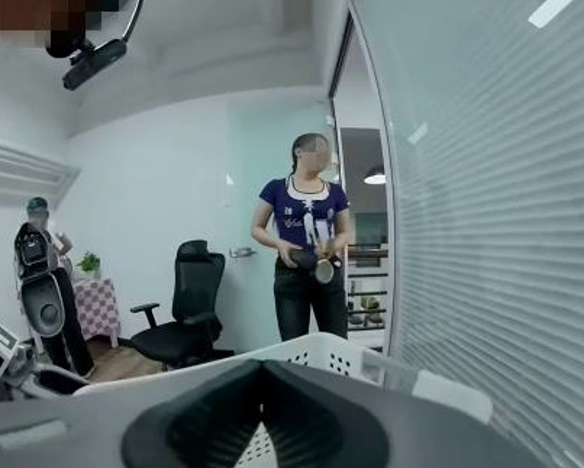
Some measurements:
Input: What is the depth value of the spot at pixel x=87, y=199?
[A] 6.56 metres
[B] 1.95 metres
[C] 4.38 metres
[D] 2.92 metres
Output: B
Input: For the spot at pixel x=263, y=264 and the spot at pixel x=432, y=199, which is farther from the camera?
[A] the spot at pixel x=263, y=264
[B] the spot at pixel x=432, y=199
Output: A
Input: Estimate, in the real 3D scene, the distance from the spot at pixel x=213, y=176 to the spot at pixel x=325, y=329.
[A] 3.08 metres
[B] 11.43 metres
[C] 1.60 metres
[D] 5.93 metres
Output: C
